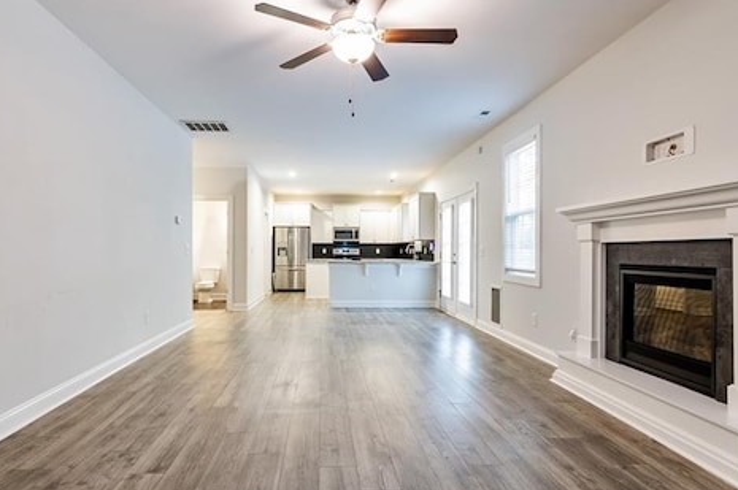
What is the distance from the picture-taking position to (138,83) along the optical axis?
154 inches

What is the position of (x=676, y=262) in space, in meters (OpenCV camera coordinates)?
(1.90, 0.12, 2.77)

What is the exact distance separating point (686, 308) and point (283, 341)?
12.5ft

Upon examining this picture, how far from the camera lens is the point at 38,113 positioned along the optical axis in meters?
2.64

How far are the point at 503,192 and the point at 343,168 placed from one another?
11.5 feet

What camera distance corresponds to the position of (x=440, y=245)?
832 centimetres

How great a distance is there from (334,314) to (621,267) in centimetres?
485

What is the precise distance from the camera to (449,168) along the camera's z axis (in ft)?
24.9

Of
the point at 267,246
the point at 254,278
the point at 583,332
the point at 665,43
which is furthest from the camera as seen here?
the point at 267,246

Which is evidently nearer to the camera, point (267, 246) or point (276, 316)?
point (276, 316)

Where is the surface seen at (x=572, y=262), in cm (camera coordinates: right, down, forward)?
(178, 17, 387)

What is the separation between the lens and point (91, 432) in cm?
233

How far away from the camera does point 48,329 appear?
268cm

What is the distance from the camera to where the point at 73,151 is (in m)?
3.02

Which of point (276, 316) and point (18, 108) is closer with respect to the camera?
point (18, 108)

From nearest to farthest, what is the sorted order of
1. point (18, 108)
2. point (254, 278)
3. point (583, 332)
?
point (18, 108), point (583, 332), point (254, 278)

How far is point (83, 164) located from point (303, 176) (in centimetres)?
579

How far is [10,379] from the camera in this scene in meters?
2.31

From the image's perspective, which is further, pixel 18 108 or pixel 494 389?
pixel 494 389

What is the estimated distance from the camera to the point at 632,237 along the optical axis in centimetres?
307

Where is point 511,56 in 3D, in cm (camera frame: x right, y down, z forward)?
(114, -152, 358)

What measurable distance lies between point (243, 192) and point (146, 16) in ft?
15.5

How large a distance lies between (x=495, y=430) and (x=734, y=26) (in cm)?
258
